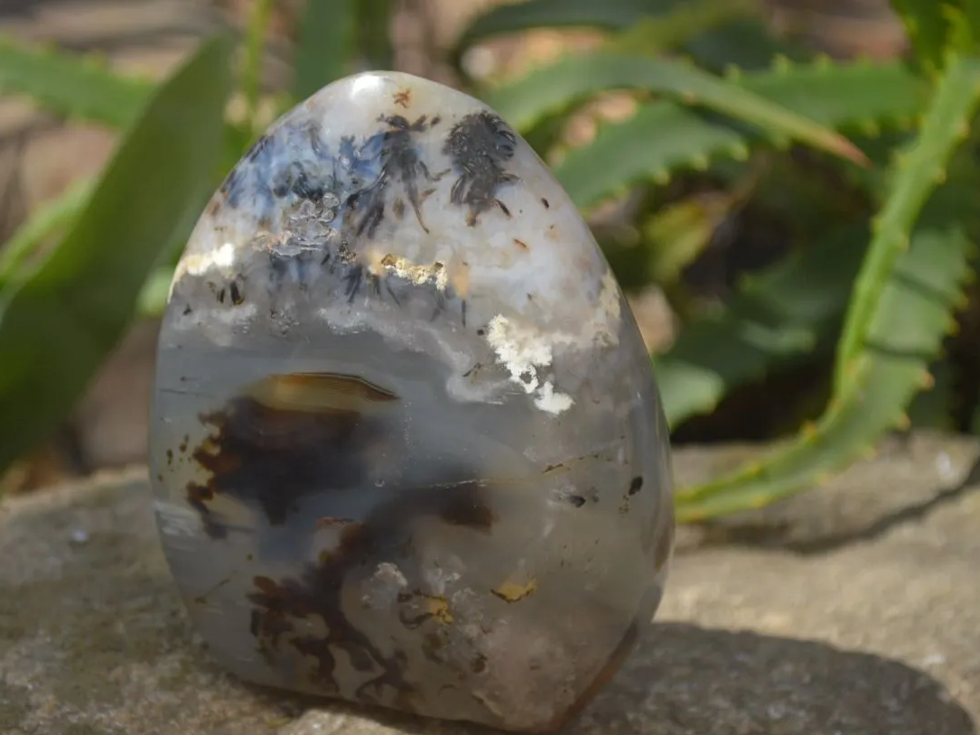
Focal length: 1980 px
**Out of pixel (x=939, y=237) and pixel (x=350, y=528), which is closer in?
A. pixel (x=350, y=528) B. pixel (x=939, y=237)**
A

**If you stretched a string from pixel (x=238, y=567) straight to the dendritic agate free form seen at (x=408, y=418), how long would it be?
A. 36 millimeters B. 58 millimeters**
A

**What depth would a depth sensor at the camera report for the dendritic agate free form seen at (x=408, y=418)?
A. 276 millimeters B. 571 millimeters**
A

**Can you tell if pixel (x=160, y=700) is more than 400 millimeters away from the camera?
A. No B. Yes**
A

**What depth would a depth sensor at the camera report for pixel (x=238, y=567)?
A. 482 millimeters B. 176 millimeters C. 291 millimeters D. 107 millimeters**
C

